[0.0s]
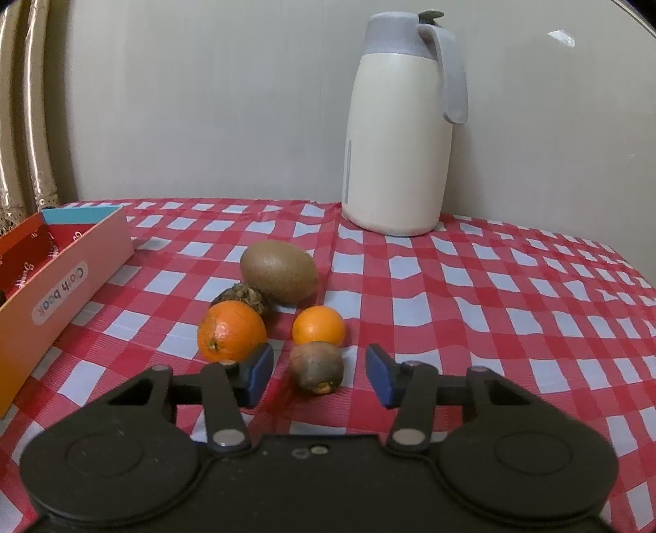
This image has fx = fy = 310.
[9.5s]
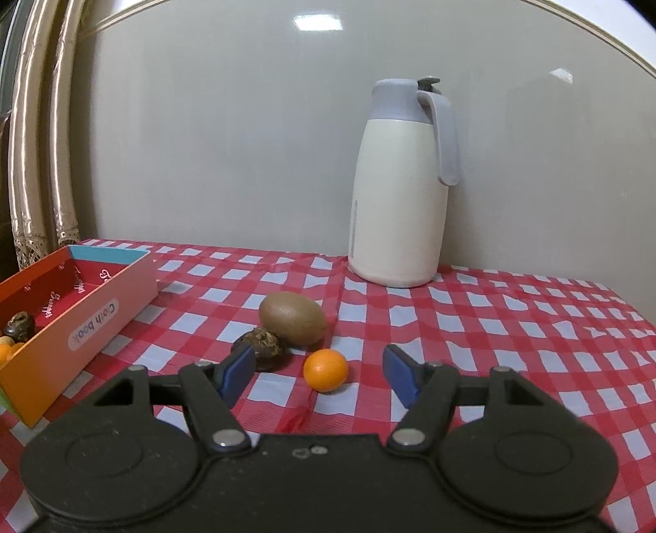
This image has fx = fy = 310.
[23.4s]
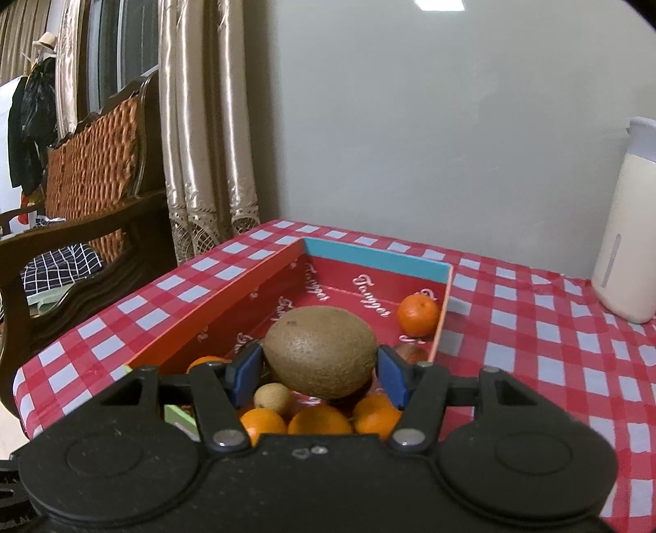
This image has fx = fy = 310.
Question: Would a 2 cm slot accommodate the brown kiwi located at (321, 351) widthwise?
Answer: Nope.

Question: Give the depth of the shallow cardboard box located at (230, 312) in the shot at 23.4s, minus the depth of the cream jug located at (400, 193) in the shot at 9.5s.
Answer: -8.9 cm.

